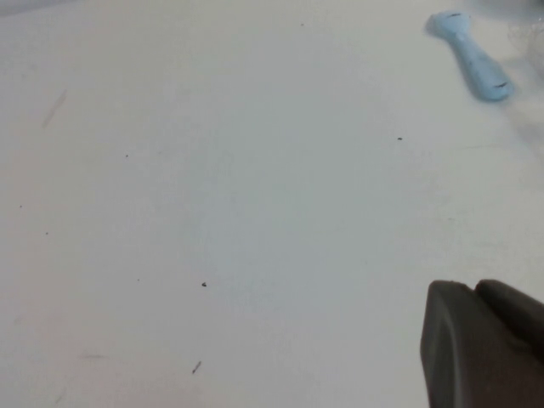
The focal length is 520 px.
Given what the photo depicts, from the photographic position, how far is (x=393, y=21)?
18.61 inches

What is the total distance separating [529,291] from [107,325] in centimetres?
23.1

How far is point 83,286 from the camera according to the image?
0.322 m

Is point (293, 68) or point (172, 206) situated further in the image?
point (293, 68)

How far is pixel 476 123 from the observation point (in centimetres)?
36.3

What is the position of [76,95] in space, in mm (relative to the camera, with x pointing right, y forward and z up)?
(-175, 461, 100)

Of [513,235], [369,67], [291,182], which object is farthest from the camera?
[369,67]

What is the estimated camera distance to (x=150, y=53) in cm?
49.2

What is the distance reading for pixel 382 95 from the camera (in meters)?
0.403

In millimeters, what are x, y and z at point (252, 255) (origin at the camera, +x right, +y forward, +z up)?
(-13, 317, -29)

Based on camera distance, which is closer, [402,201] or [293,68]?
[402,201]

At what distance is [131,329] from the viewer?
0.295 metres

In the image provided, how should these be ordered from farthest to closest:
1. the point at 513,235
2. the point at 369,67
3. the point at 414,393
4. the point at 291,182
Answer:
the point at 369,67
the point at 291,182
the point at 513,235
the point at 414,393

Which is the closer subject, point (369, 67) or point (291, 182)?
point (291, 182)

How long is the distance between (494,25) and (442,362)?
0.412 meters

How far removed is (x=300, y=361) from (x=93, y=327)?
0.404ft

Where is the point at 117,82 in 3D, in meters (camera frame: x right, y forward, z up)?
(-0.140, 0.467, 0.114)

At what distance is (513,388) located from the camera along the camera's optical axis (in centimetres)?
7.6

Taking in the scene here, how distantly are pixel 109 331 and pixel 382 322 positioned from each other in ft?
0.501

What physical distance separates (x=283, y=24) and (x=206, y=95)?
120mm

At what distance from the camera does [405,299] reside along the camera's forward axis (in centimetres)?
27.8

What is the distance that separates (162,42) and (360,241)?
0.306 m

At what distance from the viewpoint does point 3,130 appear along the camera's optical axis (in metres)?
0.443
